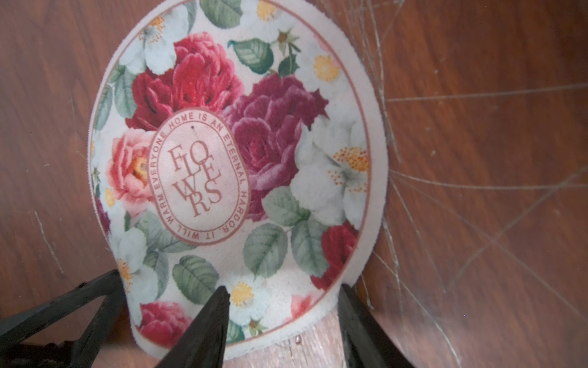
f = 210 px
In your own frame, how far and which ways do you need to move to touch the rose coaster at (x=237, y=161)?
It needs 2.5 centimeters left, 4.9 centimeters up and 3.5 centimeters forward.

